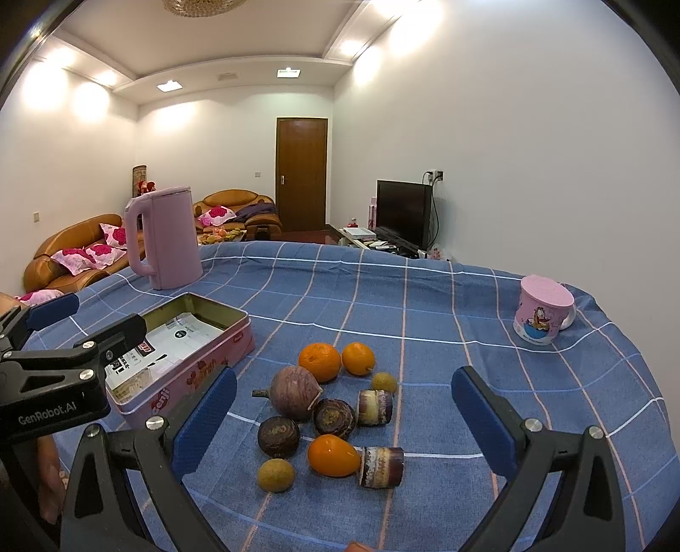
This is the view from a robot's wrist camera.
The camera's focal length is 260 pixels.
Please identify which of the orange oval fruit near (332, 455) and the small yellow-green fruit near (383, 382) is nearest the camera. Pretty sure it's the orange oval fruit.
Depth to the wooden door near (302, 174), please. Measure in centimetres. Somewhere near 411 cm.
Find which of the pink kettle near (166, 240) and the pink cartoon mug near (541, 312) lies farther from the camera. The pink kettle is the farther one.
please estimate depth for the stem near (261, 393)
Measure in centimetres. About 22 cm.
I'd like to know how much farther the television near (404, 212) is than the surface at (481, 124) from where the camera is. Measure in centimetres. Roughly 73 cm farther from the camera.
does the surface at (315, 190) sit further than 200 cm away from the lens yes
